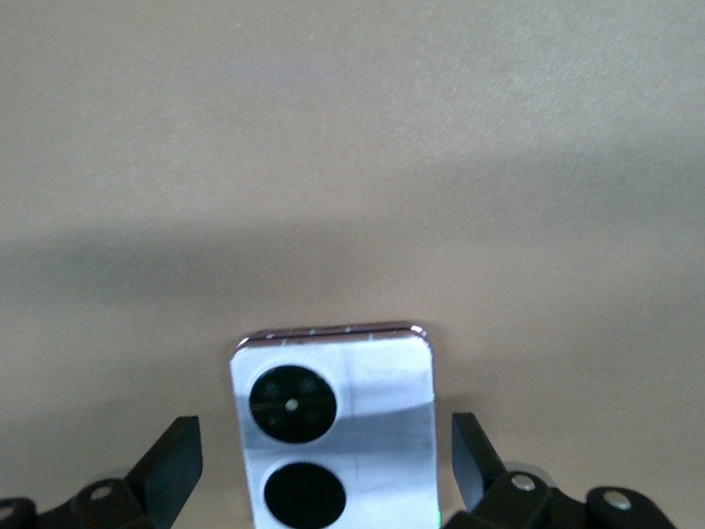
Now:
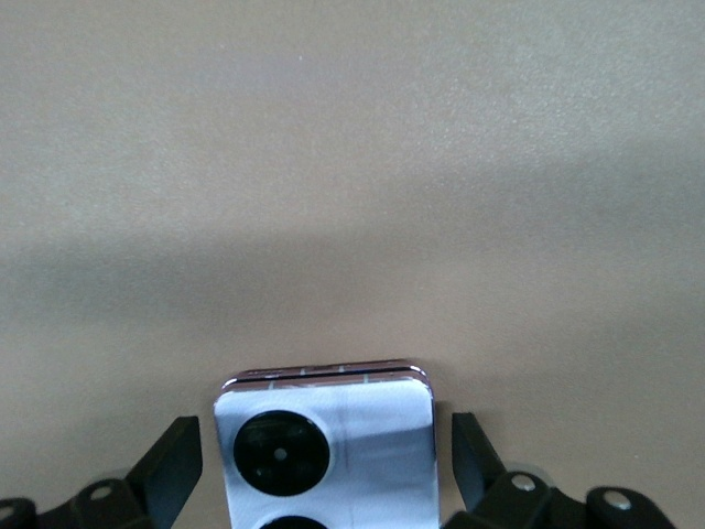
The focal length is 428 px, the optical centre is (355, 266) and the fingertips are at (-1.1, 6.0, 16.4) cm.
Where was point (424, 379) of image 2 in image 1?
[425, 337]
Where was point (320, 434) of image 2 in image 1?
[328, 387]
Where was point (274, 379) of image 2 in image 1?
[286, 337]
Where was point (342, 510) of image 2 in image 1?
[348, 457]
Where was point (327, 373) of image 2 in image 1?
[335, 332]
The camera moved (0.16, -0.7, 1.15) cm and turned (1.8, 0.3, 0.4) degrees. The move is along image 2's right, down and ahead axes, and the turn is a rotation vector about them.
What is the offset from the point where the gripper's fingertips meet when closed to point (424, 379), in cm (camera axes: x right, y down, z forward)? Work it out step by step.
Same point in image 1: (425, 337)
Lens distortion: small
Without the rotation = (425, 337) rotated by (-1.8, -0.3, -0.4) degrees = (424, 350)
Disparity in y = 350 − 379 = -29 px
Pixels from centre = 350 − 266 = 84 px
Depth = (focal length × move down − pixels from centre × move ahead) / disparity = (428 × (-0.7) − 84 × 1.15) / (-29) = (-299.6 − 96.6) / (-29) = -396.2 / (-29) = 13.7 cm
Right of the camera = (x − centre x) × depth / focal length = (424 − 355) × 13.7 / 428 = 2.2 cm
Down from the camera = (y − centre y) × depth / focal length = (379 − 266) × 13.7 / 428 = 3.6 cm
From the fingertips = (right, down, depth) − fingertips = (2.2, 3.6, 13.7) − (-1.1, 6.0, 16.4) = (3.3, -2.4, -2.7) cm
Between the fingers? no
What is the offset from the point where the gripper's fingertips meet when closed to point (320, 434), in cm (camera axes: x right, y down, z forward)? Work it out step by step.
Same point in image 1: (328, 387)
Lens distortion: small
Without the rotation = (328, 387) rotated by (-1.8, -0.3, -0.4) degrees = (326, 402)
Disparity in y = 402 − 434 = -32 px
Pixels from centre = 402 − 266 = 136 px
Depth = (focal length × move down − pixels from centre × move ahead) / disparity = (428 × (-0.7) − 136 × 1.15) / (-32) = (-299.6 − 156.4) / (-32) = -456 / (-32) = 14.2 cm
Right of the camera = (x − centre x) × depth / focal length = (320 − 355) × 14.2 / 428 = -1.2 cm
Down from the camera = (y − centre y) × depth / focal length = (434 − 266) × 14.2 / 428 = 5.6 cm
From the fingertips = (right, down, depth) − fingertips = (-1.2, 5.6, 14.2) − (-1.1, 6.0, 16.4) = (-0.1, -0.4, -2.2) cm
Between the fingers? yes
